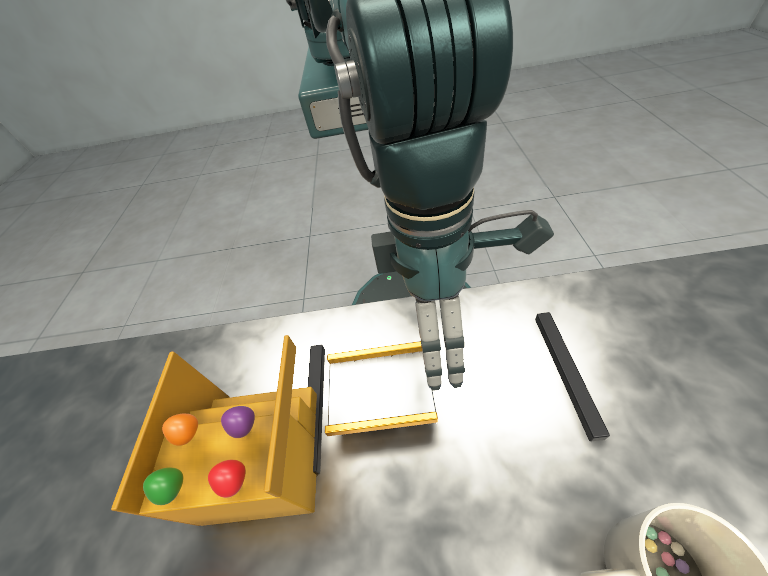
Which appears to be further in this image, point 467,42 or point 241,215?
point 241,215

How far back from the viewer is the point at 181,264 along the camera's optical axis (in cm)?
210.5

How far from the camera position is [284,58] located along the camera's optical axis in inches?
121.24

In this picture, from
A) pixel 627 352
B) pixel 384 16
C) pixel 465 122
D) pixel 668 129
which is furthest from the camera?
pixel 668 129

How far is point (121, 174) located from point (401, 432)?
369.1 cm

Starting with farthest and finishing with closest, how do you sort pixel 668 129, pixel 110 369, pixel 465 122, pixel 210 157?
pixel 210 157
pixel 668 129
pixel 110 369
pixel 465 122

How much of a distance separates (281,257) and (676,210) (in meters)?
2.206

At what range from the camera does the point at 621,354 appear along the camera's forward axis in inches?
18.45

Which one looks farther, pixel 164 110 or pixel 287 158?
pixel 164 110

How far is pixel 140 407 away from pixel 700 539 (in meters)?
0.694

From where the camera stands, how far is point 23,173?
10.908 feet

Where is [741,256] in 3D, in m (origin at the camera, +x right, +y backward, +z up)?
(0.573, -0.543, 0.050)

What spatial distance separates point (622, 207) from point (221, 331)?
2143 mm

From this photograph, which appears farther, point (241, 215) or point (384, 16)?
point (241, 215)

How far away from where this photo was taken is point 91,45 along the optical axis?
114.12 inches

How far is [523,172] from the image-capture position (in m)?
2.226

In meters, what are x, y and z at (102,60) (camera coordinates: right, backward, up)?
(-2.478, -2.985, 2.003)

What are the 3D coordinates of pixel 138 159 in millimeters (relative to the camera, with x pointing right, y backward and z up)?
(-2294, -3168, 1201)

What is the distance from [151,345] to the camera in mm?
593

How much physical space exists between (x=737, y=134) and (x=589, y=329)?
2784 mm

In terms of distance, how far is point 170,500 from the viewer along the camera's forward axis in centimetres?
30.0

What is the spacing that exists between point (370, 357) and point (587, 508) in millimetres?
300

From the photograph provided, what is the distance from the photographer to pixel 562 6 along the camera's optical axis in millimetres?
2950
